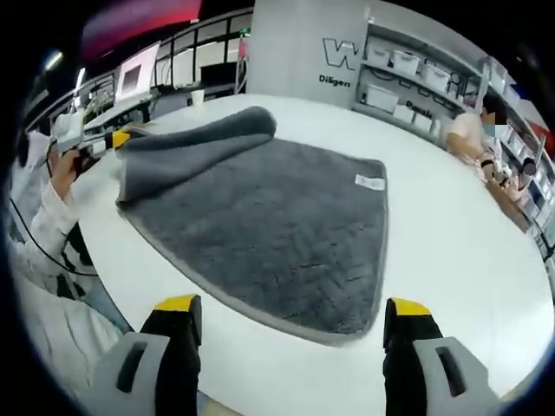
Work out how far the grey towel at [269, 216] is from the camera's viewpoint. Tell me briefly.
Estimated at 21.7 cm.
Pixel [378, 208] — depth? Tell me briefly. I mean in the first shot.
Roughly 24.7 cm from the viewpoint.
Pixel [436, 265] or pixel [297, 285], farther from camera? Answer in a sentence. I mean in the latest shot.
Pixel [436, 265], it's more distant.
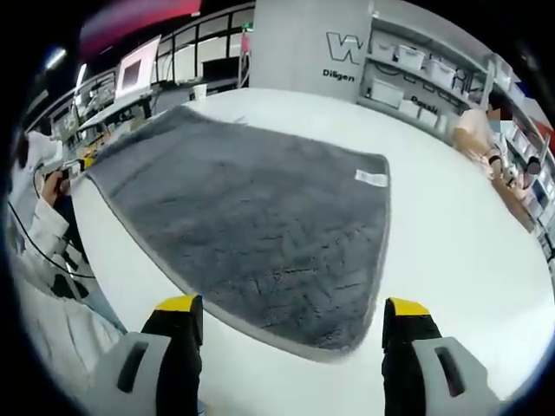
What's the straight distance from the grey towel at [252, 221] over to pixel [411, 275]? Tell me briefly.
roughly 18.8 cm
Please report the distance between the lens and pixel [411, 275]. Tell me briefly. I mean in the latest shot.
Somewhere near 16.2 cm.
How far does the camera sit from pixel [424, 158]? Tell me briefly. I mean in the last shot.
42.1 cm from the camera.
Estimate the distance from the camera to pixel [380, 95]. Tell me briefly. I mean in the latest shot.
180.3 cm, roughly.
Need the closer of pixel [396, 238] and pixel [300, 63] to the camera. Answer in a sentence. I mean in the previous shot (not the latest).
Pixel [396, 238] is closer.
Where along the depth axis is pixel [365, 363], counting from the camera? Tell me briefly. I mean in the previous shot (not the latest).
About 11.0 cm.
